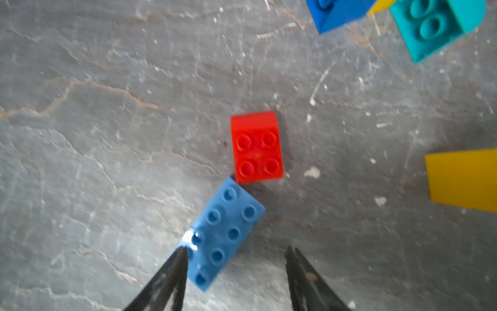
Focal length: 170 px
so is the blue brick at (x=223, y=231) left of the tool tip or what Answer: yes
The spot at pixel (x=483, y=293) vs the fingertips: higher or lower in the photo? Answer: In the photo, the spot at pixel (x=483, y=293) appears lower than the fingertips.
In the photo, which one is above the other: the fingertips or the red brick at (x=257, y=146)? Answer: The red brick at (x=257, y=146) appears above the fingertips in the photo.
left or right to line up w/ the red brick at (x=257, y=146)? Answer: For the red brick at (x=257, y=146), it's right.
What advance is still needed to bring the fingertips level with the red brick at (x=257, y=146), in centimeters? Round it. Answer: 4 cm forward.
